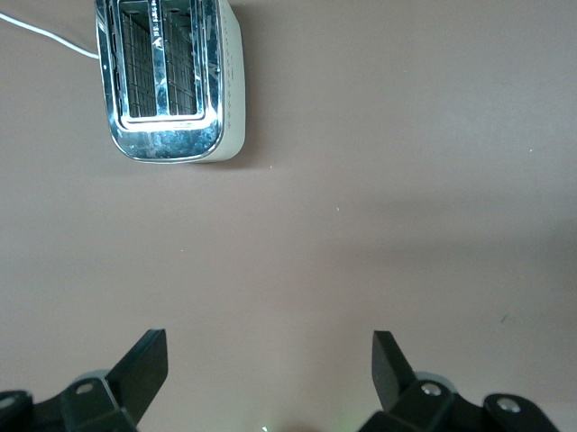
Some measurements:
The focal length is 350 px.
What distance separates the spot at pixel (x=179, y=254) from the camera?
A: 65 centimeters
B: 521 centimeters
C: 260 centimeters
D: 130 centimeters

A

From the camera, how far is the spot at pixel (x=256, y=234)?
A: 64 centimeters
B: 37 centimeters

A

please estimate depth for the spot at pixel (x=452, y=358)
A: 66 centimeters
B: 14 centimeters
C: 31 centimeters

A

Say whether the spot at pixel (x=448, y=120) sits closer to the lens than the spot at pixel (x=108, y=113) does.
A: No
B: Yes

A

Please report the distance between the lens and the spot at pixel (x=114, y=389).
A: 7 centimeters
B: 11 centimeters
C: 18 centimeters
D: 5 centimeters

B

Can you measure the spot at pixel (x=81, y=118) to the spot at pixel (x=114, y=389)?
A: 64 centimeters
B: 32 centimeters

A

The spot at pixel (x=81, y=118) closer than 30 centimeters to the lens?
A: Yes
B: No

B

